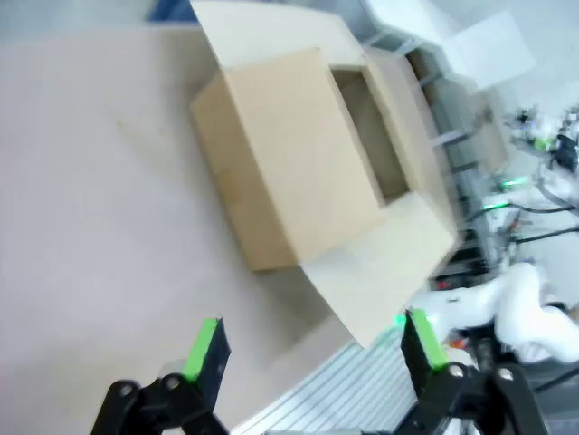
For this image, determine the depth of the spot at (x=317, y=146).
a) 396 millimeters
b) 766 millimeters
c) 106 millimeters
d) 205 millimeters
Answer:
a)
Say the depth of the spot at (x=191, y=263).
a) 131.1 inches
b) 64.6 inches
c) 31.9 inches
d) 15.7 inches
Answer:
d)
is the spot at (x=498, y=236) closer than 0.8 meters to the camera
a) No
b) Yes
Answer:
a)
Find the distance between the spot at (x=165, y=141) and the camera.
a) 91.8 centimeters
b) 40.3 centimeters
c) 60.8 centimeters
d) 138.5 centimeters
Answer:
b)
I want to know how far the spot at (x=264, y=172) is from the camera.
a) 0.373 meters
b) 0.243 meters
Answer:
a)
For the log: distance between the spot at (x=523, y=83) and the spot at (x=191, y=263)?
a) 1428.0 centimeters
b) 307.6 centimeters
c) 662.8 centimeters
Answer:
b)
